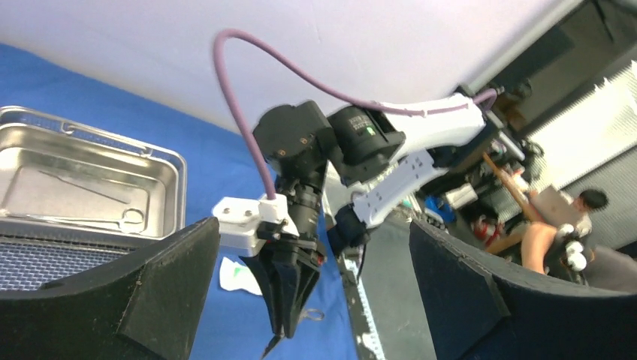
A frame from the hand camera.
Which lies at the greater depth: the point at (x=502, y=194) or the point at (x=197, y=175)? the point at (x=502, y=194)
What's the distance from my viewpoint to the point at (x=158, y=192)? 57cm
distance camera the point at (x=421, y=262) 13cm
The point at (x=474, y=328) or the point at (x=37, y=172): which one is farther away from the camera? the point at (x=37, y=172)
